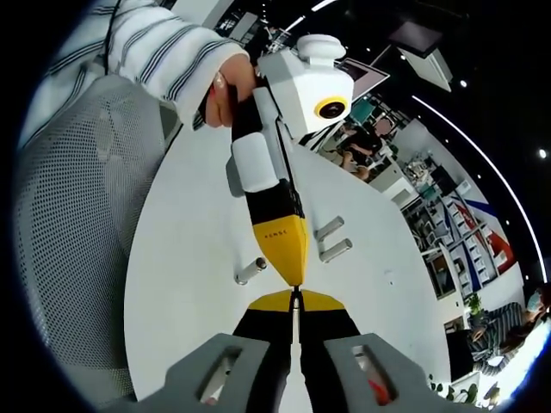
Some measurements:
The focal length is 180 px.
Question: What's the depth to the spot at 234,237? Give it in centimeters.
Answer: 25.4 cm

Question: How far away from the viewer does the spot at 301,120 sit? Give it in centimeters.
Answer: 13.8 cm

Question: Distance of the spot at 182,256 from the lens? Give it in centimeters.
Answer: 19.2 cm

Question: Looking at this photo, what's the depth of the spot at 201,165? Give it in centimeters.
Answer: 29.1 cm

